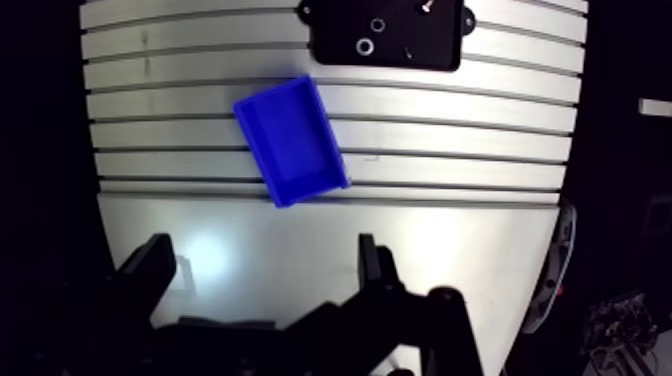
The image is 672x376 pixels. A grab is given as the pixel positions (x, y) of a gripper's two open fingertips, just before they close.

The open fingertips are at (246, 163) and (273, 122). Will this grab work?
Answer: Yes

